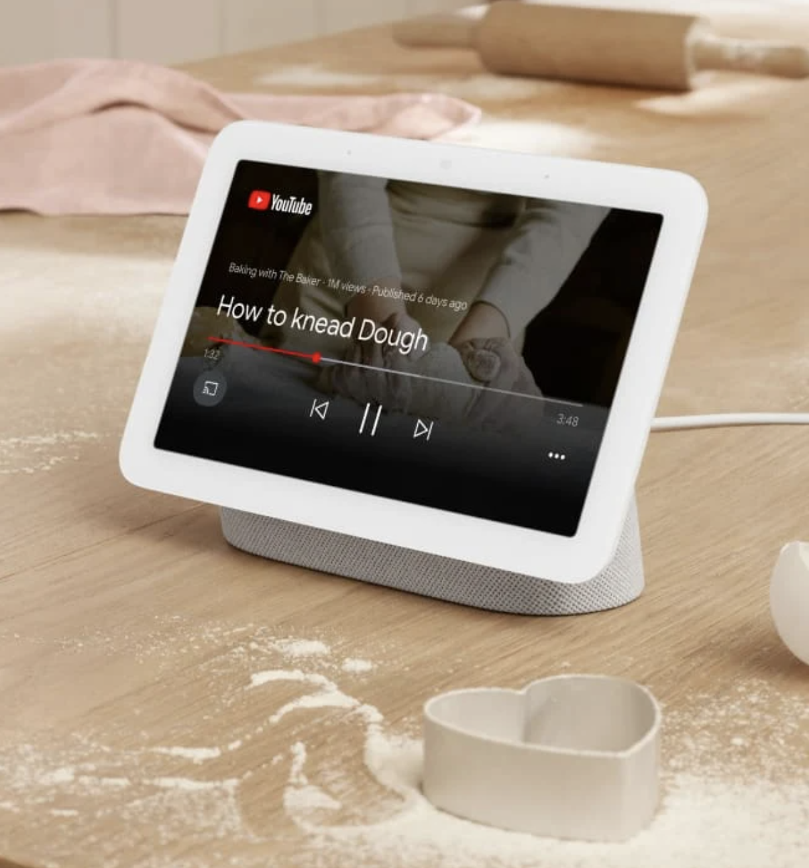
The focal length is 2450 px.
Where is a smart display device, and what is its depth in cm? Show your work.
Pixel: (420, 343)
Edges: (151, 347), (671, 343)
Apparent size = sqrt((671 - 151)^2 + (347 - 343)^2) = 520 px
Real size ≈ 17.3 cm
Distance = focal length * real size / apparent size = 2450 * 17.3 / 520 = 81.5 cm
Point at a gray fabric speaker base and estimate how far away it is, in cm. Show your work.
Pixel: (439, 568)
Edges: (225, 536), (637, 592)
Apparent size = sqrt((637 - 225)^2 + (592 - 536)^2) = 416 px
Real size ≈ 13.7 cm
Distance = focal length * real size / apparent size = 2450 * 13.7 / 416 = 80.7 cm
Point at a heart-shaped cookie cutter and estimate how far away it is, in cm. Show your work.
Pixel: (547, 756)
Edges: (424, 751), (658, 761)
Apparent size = sqrt((658 - 424)^2 + (761 - 751)^2) = 234 px
Real size ≈ 6.5 cm
Distance = focal length * real size / apparent size = 2450 * 6.5 / 234 = 68.1 cm
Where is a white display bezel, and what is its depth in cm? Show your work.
Pixel: (402, 512)
Edges: (141, 378), (679, 321)
Apparent size = sqrt((679 - 141)^2 + (378 - 321)^2) = 541 px
Real size ≈ 17.8 cm
Distance = focal length * real size / apparent size = 2450 * 17.8 / 541 = 80.6 cm
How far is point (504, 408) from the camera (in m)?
0.793
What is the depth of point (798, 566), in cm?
74.8
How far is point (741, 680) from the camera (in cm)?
75.5
